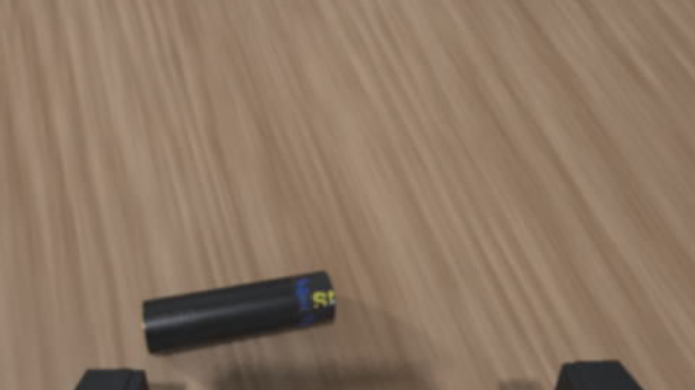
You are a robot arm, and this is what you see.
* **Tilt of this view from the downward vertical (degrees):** 34
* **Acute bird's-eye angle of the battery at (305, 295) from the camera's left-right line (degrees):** 15
